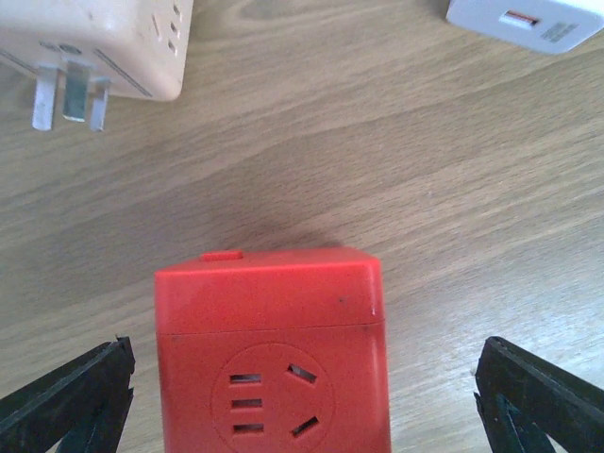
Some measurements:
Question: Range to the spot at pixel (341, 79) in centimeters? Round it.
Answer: around 15 cm

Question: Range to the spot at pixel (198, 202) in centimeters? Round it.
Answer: around 15 cm

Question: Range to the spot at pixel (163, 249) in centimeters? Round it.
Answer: around 15 cm

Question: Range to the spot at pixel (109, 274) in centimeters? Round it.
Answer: around 15 cm

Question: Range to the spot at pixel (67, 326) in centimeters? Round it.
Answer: around 15 cm

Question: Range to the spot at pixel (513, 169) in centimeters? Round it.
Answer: around 15 cm

